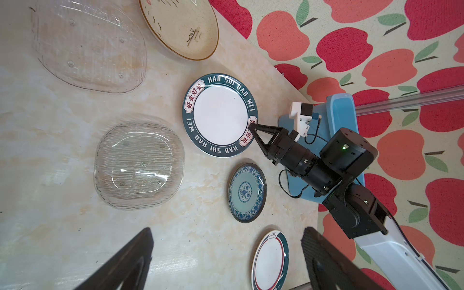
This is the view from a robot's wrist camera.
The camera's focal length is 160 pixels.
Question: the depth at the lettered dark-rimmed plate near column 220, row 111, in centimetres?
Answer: approx. 38.4 centimetres

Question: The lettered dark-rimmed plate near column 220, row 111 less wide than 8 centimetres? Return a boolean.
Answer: false

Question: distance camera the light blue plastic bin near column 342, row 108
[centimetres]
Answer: approx. 58.5 centimetres

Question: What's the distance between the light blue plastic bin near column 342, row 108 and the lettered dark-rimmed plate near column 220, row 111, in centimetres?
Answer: approx. 47.9 centimetres

